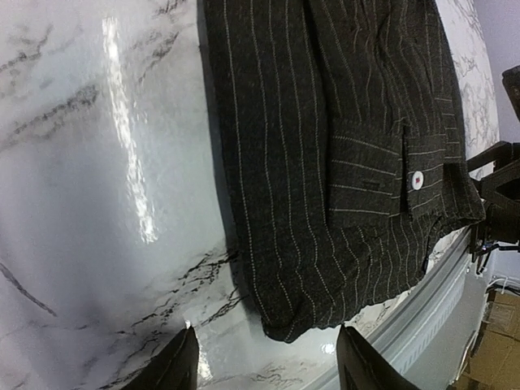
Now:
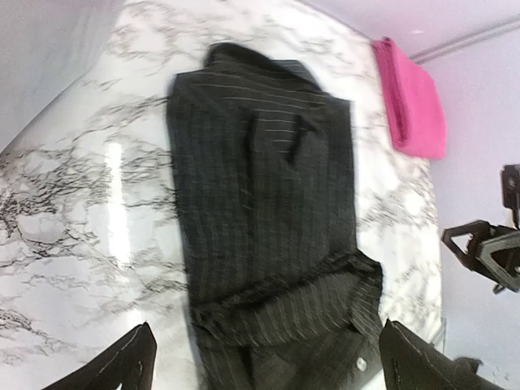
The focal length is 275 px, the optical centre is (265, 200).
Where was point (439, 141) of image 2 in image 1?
out of view
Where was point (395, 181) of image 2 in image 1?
out of view
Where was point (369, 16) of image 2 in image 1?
out of view
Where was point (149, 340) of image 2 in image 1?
on the gripper
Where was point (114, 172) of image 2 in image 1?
out of view
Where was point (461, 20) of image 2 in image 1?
out of view
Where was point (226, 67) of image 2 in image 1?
out of view
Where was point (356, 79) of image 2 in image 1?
out of view
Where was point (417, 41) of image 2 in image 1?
out of view
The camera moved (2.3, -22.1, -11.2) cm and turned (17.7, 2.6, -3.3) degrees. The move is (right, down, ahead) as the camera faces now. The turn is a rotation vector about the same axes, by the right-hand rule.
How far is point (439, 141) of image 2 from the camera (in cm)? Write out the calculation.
In image 1: out of view, so can't triangulate
Depth by eye ≈ 54.3 cm
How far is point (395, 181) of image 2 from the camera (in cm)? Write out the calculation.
In image 1: out of view, so can't triangulate
Depth by eye ≈ 46.0 cm
